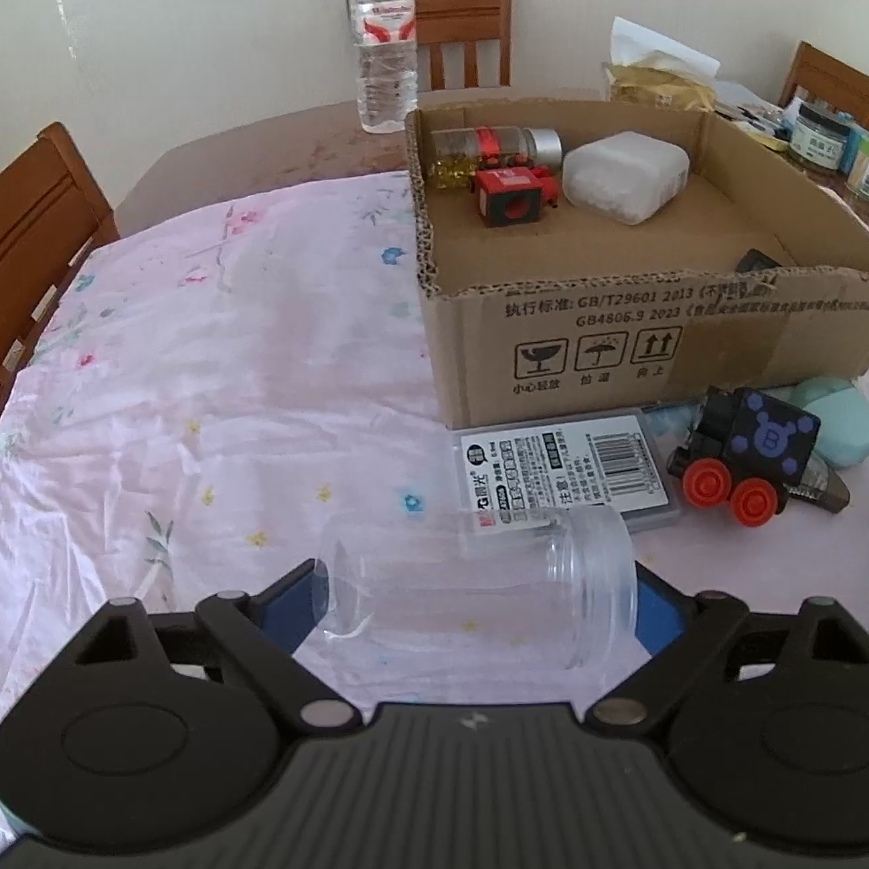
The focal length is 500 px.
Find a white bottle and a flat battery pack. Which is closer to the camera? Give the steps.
White bottle: at (623, 173), depth ≈ 27.3 cm
Flat battery pack: at (566, 468), depth ≈ 19.5 cm
Comparison: 19.5 < 27.3
Closer: flat battery pack
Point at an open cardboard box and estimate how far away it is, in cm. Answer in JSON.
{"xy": [613, 334], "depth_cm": 17.7}
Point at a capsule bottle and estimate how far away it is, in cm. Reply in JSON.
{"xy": [493, 146], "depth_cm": 29.1}
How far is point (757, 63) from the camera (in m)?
1.00
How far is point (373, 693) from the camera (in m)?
0.16
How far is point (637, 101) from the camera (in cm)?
44.7
